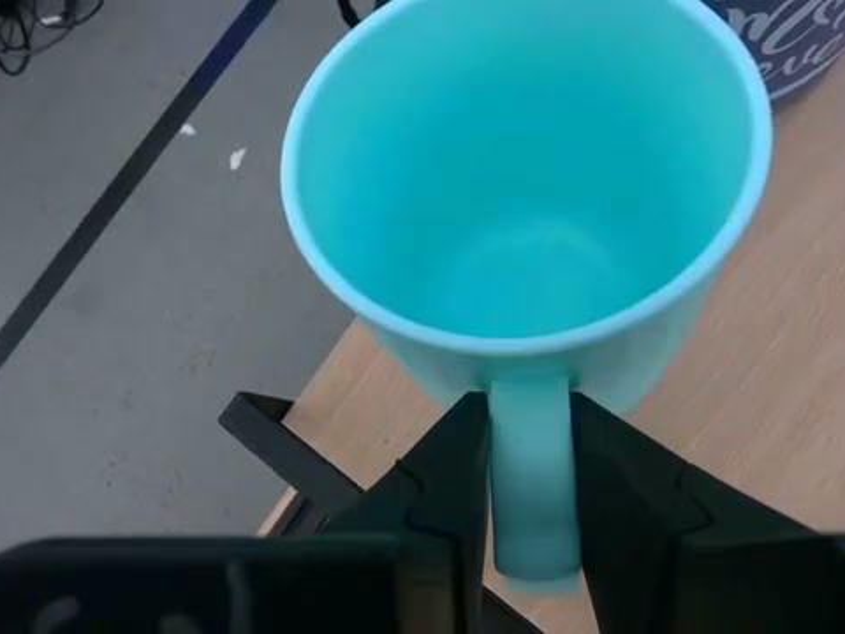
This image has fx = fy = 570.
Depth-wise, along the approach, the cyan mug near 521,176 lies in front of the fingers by 5.5cm.
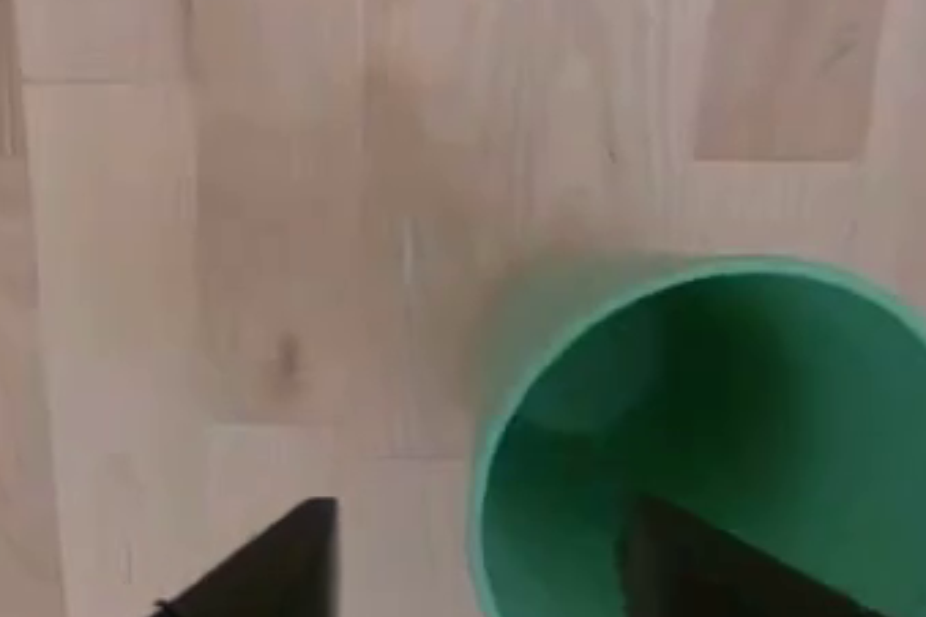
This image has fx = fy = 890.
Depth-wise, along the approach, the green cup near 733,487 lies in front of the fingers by 9.1cm.
